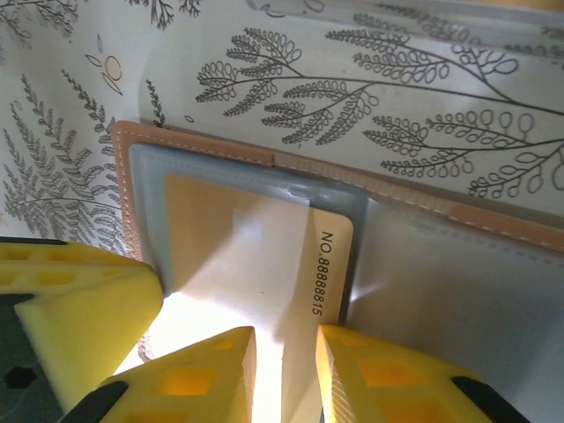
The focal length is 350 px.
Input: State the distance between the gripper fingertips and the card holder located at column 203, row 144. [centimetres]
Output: 6.0 centimetres
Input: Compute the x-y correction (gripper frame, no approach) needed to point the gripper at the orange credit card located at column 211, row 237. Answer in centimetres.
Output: left: 2.2 centimetres, up: 2.3 centimetres
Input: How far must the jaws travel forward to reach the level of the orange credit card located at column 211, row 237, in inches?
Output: 0.7 inches
